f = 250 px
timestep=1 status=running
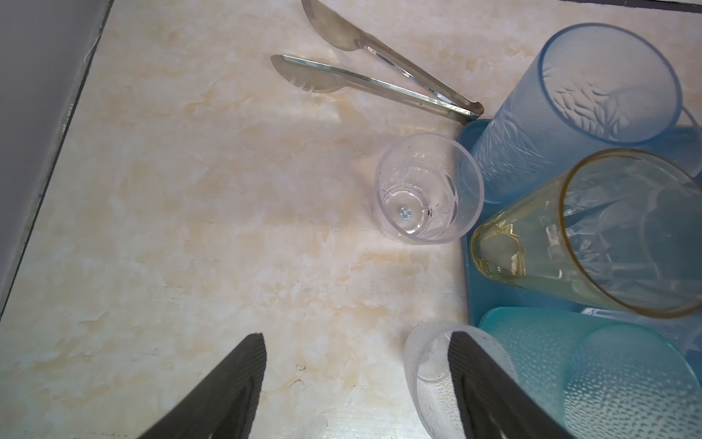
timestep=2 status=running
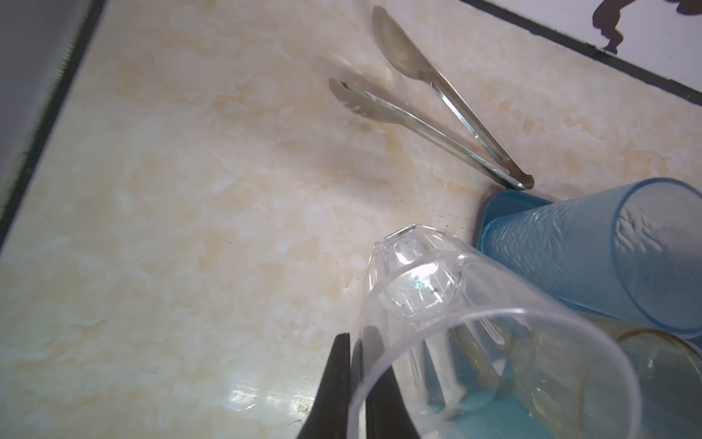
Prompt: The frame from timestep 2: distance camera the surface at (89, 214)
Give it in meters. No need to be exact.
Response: The camera sees the surface at (89, 214) at a depth of 0.22 metres.

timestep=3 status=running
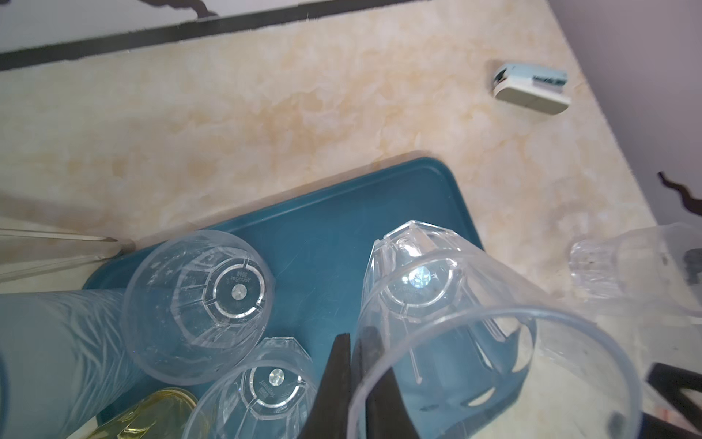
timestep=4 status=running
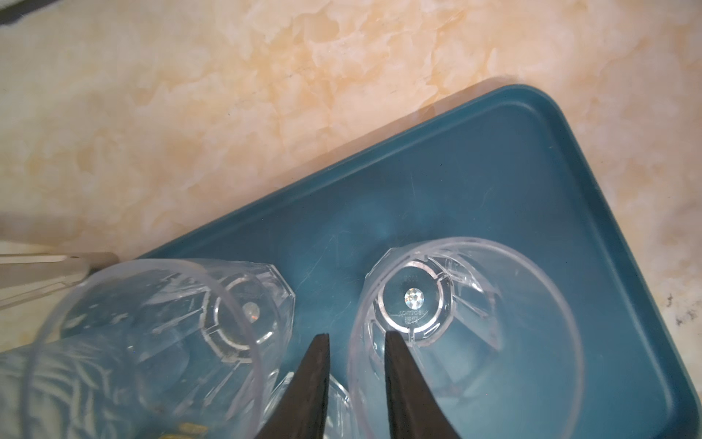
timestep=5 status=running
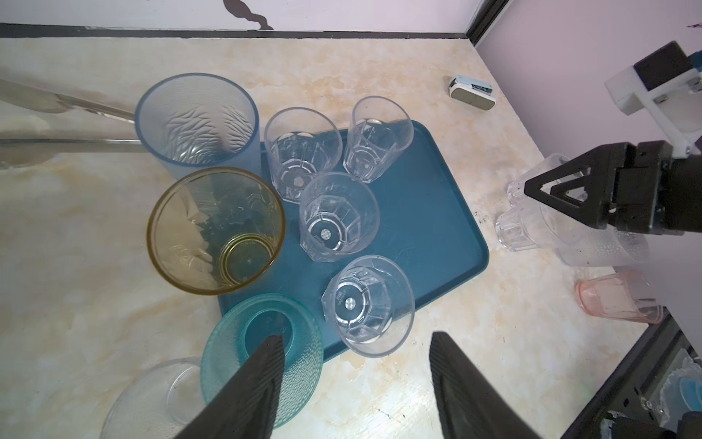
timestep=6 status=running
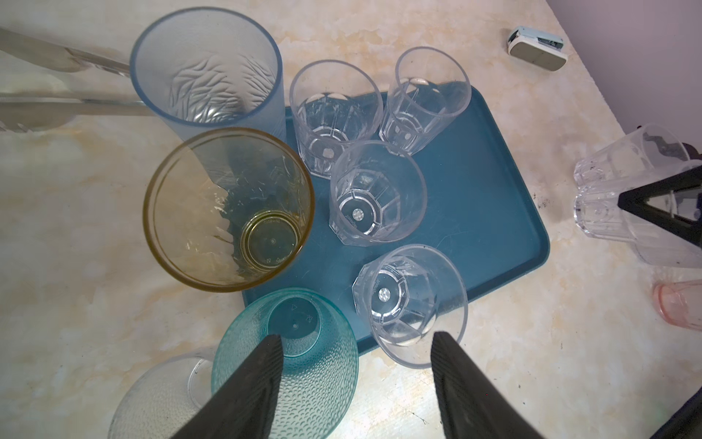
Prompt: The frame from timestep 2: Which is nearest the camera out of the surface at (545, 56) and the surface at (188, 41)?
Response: Between the surface at (545, 56) and the surface at (188, 41), the lens is nearest to the surface at (188, 41).

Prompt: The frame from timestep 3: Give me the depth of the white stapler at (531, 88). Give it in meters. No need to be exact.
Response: The camera's distance to the white stapler at (531, 88) comes out to 0.32 metres.

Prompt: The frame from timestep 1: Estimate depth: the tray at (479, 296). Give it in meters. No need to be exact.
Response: The camera's distance to the tray at (479, 296) comes out to 0.25 metres.

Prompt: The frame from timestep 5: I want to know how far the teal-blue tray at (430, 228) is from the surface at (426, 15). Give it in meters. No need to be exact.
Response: Measured point to point, the teal-blue tray at (430, 228) and the surface at (426, 15) are 0.49 metres apart.

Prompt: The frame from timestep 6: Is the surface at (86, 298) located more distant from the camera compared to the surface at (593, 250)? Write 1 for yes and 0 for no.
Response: 0

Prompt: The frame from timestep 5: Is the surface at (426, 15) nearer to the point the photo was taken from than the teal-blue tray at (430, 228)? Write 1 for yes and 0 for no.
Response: 0

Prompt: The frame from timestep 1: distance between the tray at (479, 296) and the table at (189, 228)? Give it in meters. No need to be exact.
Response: Measured point to point, the tray at (479, 296) and the table at (189, 228) are 0.30 metres apart.

